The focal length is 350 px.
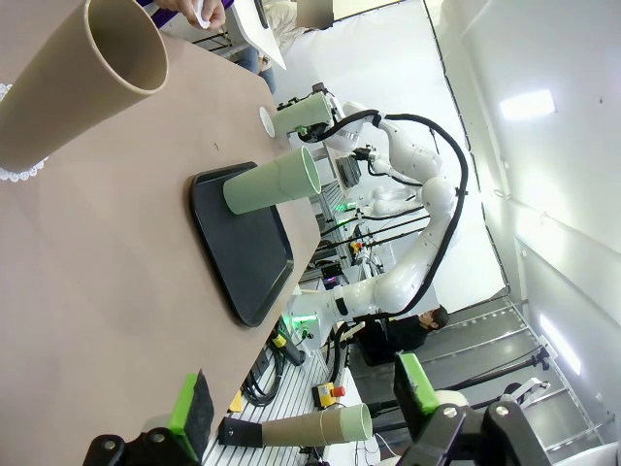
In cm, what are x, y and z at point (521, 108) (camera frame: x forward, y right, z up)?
(270.5, 202.8, 123.4)

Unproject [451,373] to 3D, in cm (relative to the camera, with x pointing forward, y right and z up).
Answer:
(313.5, 146.2, -132.8)

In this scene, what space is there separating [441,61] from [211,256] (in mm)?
3517

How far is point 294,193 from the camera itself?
562mm

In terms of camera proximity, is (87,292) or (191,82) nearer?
(87,292)

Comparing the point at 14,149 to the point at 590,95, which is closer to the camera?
the point at 14,149

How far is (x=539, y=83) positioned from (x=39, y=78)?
324.8 centimetres

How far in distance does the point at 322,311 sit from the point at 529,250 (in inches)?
131.93

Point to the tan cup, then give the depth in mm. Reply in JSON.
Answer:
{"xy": [78, 83], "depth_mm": 160}

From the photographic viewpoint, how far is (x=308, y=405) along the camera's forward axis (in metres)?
1.010

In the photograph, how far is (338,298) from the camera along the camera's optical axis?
1.023 metres

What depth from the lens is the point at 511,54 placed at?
2.517 metres

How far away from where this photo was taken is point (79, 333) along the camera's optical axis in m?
0.247

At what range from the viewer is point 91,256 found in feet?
0.942

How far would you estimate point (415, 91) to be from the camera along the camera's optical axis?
3192 millimetres

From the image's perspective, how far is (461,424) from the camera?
0.269 feet

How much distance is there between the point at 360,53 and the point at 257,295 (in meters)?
3.182

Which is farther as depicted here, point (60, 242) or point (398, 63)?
point (398, 63)
